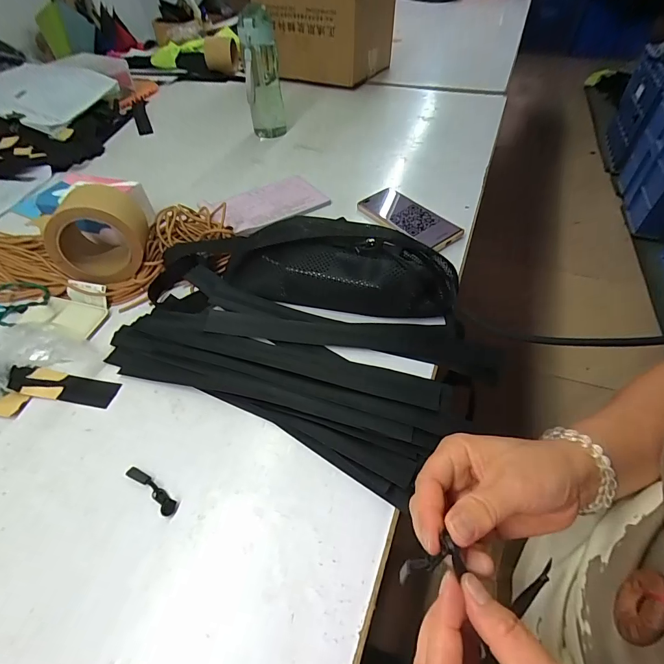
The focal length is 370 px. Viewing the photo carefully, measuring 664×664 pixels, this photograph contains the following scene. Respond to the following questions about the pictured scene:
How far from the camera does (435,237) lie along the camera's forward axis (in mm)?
544

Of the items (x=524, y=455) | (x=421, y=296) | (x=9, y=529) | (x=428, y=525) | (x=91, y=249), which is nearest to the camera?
(x=428, y=525)

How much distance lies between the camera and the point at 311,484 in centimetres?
33.3

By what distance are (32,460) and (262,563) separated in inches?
9.63

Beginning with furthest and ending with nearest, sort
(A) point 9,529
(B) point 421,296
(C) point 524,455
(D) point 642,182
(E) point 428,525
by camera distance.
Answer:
(D) point 642,182 > (B) point 421,296 > (A) point 9,529 > (C) point 524,455 > (E) point 428,525

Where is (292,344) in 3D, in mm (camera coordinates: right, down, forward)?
(-46, 14, 425)

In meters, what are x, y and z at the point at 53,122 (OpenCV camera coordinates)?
(-0.559, -0.420, 0.745)

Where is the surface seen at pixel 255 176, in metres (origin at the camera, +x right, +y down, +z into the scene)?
(-0.148, -0.299, 0.715)

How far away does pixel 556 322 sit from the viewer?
1.915 metres

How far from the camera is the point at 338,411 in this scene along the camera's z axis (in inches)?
14.45

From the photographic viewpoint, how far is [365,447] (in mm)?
344

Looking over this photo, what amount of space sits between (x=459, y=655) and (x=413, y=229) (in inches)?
19.38

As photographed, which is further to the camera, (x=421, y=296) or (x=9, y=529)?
(x=421, y=296)

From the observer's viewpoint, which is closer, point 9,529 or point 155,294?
point 9,529

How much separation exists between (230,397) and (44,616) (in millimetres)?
208

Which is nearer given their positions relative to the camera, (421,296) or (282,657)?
(282,657)

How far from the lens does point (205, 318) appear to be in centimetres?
44.5

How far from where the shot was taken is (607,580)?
0.241 metres

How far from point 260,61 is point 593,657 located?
884mm

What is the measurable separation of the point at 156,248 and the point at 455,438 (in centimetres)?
45.5

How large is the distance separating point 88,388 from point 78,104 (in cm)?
78.0

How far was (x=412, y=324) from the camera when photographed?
44.7cm

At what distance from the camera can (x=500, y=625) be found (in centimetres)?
18.5
